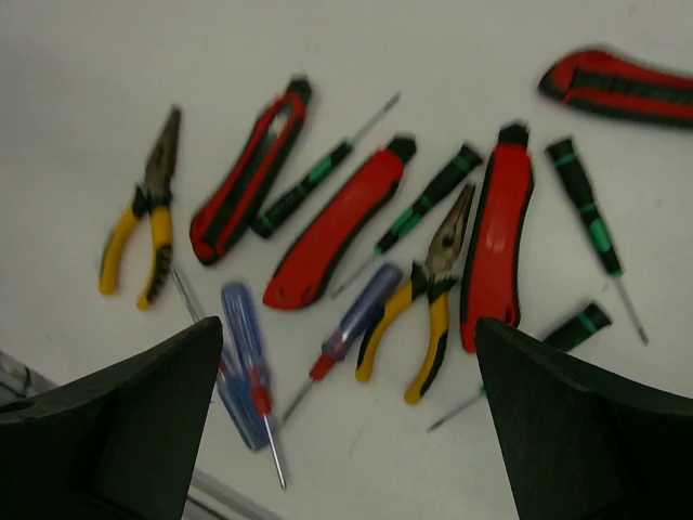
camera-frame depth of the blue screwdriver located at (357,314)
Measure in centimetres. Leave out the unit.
30.5

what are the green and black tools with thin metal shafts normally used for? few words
turning screws

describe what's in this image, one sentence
A dim view between two dark gripper fingers of assorted hand tools, including pliers, screwdrivers and utility knives, spread on a pale surface.

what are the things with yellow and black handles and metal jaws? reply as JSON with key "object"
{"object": "needle-nose pliers"}

